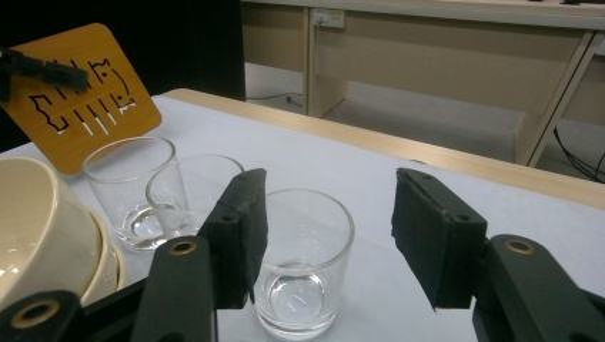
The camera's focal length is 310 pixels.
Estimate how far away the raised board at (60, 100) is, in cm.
33.9
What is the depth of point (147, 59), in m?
1.163
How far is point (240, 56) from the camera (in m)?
1.522
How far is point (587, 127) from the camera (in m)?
1.920
